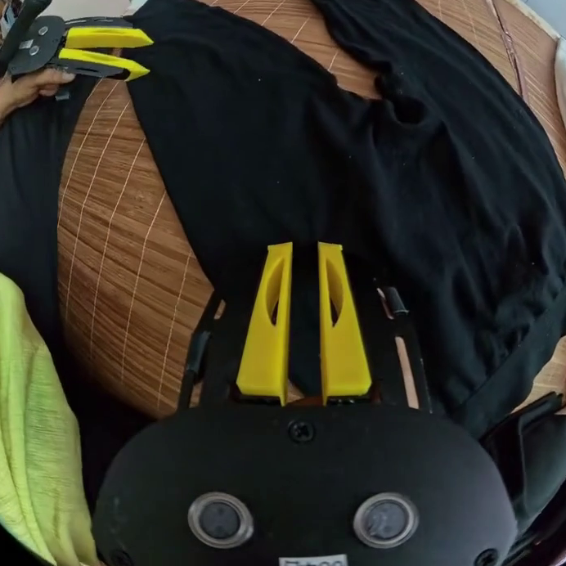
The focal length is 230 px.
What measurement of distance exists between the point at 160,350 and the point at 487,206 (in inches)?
16.68

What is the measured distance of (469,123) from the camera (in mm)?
178

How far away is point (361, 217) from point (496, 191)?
0.588 feet

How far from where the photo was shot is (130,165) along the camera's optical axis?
0.256 m

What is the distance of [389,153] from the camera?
7.73 inches

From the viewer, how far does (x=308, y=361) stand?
226 mm

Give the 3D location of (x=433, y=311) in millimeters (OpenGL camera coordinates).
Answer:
(148, -31, -196)

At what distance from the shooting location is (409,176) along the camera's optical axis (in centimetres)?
19.6

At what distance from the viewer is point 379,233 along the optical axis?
200 millimetres

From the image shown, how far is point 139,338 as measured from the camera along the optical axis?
265mm

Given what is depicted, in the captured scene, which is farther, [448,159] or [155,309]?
[155,309]

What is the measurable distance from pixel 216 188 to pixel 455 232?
0.263m

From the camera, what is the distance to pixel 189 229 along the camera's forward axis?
0.788 feet

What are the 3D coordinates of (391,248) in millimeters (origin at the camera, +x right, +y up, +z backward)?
(102, 32, -198)

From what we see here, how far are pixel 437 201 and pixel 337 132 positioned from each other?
0.429 feet

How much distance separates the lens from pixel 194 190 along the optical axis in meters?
0.236

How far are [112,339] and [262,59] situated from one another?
0.440 meters

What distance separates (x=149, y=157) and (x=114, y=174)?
6.9 centimetres

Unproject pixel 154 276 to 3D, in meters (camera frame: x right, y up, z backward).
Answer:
(-0.155, 0.006, -0.255)

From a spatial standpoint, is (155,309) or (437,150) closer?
(437,150)
